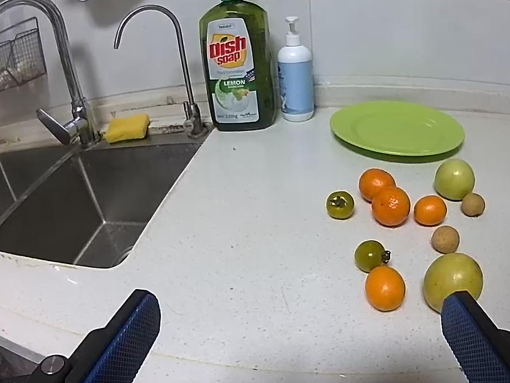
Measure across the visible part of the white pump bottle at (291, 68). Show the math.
Real span ≈ 6.0 cm
Opposite edges: (278, 70), (313, 67)
Span in the image = √((313 - 278)² + (70 - 67)²) = 35 px
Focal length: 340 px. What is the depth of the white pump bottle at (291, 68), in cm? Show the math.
Depth = focal length × real span / span in the image = 340 × 6.0 / 35 = 58.3 cm
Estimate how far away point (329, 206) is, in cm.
36.3
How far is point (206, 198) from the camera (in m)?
0.418
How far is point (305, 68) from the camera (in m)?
0.554
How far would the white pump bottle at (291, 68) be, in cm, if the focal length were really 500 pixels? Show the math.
Depth = focal length × real span / span in the image = 500 × 6.0 / 35 = 85.7 cm
